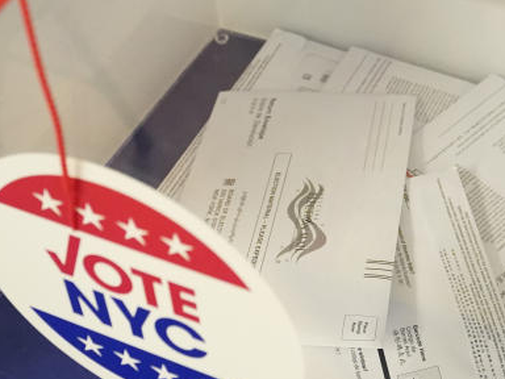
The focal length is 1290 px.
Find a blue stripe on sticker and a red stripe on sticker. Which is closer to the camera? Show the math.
Blue stripe on sticker: pixel (149, 369), depth ≈ 35.8 cm
Red stripe on sticker: pixel (117, 223), depth ≈ 32.2 cm
Depths: 32.2 < 35.8
Closer to the camera: red stripe on sticker
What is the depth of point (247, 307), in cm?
32.2
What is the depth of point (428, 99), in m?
0.462
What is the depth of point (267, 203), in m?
0.404
